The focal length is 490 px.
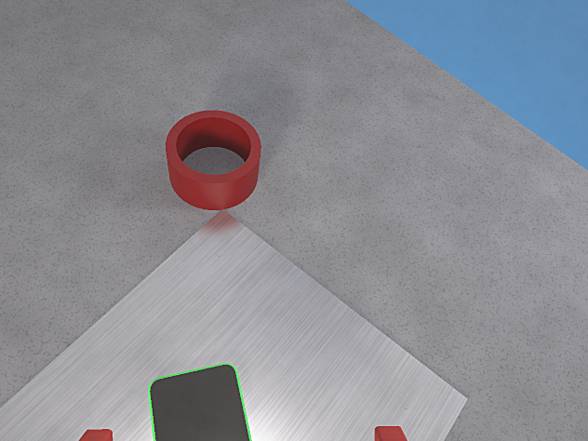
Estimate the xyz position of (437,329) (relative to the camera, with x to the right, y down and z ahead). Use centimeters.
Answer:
(13.8, 10.5, 47.6)

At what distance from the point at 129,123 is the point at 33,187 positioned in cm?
12.8

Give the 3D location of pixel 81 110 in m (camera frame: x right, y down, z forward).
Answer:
(-0.246, -0.128, 0.561)

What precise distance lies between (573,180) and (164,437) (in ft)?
1.760

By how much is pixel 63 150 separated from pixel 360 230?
33.4 cm

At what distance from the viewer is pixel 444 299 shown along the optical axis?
494 mm

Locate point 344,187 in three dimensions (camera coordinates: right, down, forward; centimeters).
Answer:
(5.7, -3.7, 55.2)

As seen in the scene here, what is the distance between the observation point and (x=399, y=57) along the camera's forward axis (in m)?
0.684

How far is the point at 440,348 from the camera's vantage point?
0.466m

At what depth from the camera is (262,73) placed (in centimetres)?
63.3

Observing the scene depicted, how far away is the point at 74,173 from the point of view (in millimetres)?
515

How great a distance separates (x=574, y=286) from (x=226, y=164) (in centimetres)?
39.2

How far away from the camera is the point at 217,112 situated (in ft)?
1.714

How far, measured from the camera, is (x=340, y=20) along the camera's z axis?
0.710 metres

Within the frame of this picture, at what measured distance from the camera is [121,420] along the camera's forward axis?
1.294 ft

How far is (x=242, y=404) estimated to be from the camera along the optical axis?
1.334 feet

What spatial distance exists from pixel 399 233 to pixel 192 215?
22.1 cm
